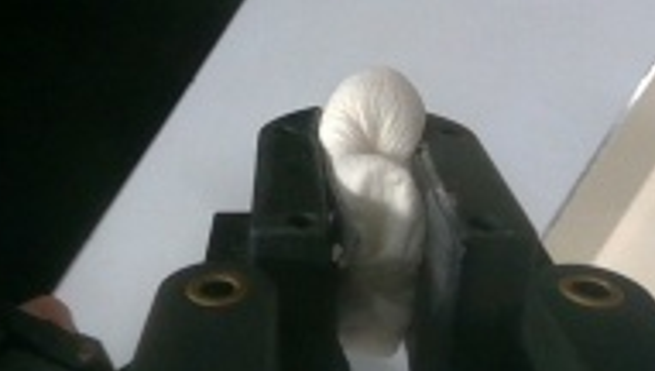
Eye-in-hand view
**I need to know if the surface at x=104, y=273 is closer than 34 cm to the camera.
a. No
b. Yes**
a

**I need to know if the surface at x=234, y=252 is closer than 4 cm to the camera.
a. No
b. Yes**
a

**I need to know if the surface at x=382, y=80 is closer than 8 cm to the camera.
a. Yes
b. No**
b

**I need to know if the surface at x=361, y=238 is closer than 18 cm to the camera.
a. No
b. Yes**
b

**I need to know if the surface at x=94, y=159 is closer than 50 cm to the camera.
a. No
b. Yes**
a

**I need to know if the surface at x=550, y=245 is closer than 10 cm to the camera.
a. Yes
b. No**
b

